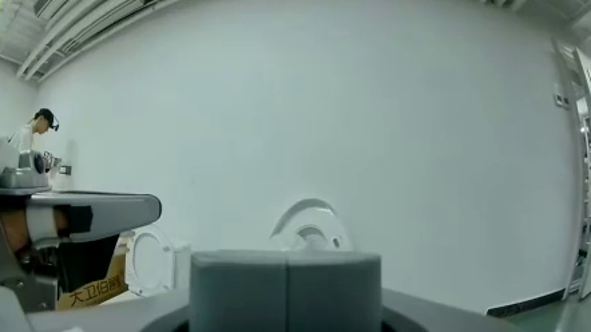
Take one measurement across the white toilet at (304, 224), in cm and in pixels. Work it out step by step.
Real size ~ 29.2 cm
Edge pixels: (277, 224), (342, 224)
Apparent size = 342 - 277 = 65 px
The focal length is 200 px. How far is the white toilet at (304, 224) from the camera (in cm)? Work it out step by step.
Distance = focal length * real size / apparent size = 200 * 29.2 / 65 = 89.8 cm
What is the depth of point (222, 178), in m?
1.063
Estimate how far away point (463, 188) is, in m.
0.835
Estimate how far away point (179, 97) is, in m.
1.140
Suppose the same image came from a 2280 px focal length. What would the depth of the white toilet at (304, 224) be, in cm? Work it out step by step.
Distance = focal length * real size / apparent size = 2280 * 29.2 / 65 = 1024.2 cm
